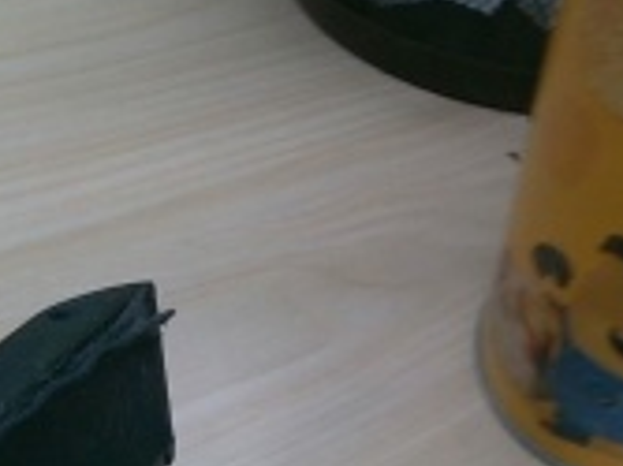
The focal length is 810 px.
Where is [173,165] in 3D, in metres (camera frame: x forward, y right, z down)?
(0.235, -0.037, -0.018)

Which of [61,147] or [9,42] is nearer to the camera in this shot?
[61,147]

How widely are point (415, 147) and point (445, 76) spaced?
26mm

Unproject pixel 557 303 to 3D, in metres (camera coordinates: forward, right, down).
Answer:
(0.145, 0.046, 0.013)

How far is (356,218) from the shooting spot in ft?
0.724

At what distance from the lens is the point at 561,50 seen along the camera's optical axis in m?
0.128

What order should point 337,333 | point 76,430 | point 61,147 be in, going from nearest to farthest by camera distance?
point 76,430
point 337,333
point 61,147

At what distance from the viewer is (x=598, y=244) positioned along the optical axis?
13.1 cm

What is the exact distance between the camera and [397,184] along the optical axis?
22.8cm

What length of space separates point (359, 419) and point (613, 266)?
0.244ft

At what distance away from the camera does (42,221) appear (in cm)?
22.2

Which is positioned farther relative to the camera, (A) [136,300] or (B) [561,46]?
(B) [561,46]

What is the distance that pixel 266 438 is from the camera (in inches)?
7.06

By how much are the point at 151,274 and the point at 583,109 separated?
12.3 centimetres

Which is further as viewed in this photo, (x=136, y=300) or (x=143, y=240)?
(x=143, y=240)

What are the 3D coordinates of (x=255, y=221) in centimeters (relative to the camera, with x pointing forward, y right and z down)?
(22.1, -1.4, -0.3)

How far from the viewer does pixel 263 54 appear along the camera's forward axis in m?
0.267

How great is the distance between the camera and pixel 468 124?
24.4 cm

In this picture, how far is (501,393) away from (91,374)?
118 mm

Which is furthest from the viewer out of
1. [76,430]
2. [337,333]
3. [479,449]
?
[337,333]

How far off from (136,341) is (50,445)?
0.015m

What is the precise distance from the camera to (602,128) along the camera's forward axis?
0.120 metres

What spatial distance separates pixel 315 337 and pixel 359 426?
0.026 meters
